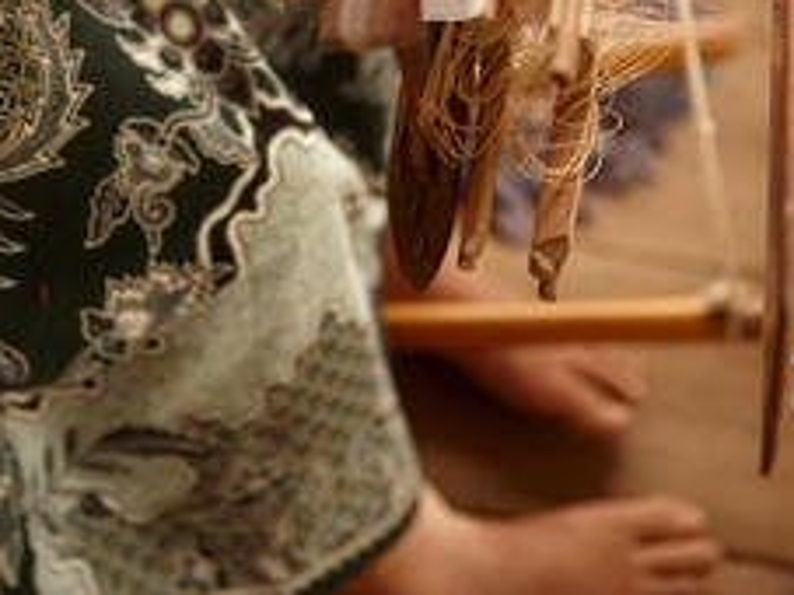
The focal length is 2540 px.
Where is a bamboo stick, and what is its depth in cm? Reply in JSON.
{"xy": [561, 323], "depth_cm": 148.8}
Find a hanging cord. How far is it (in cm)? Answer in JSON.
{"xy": [708, 134], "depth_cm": 161.9}
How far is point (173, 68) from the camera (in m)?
1.16
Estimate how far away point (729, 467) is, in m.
1.58
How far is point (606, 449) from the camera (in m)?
1.59
